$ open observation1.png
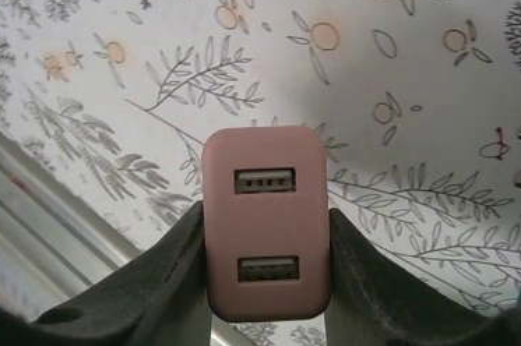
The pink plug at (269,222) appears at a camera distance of 12.0 cm.
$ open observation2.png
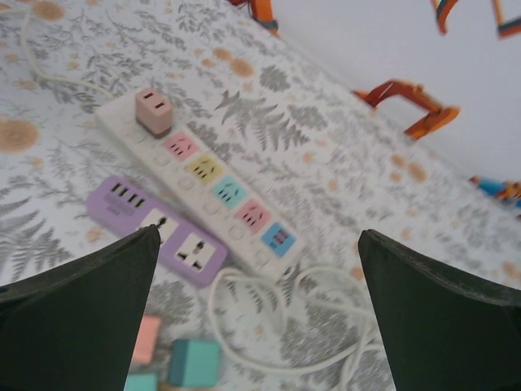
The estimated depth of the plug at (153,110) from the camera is 35.9 cm.
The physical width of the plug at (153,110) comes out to 5.4 cm.
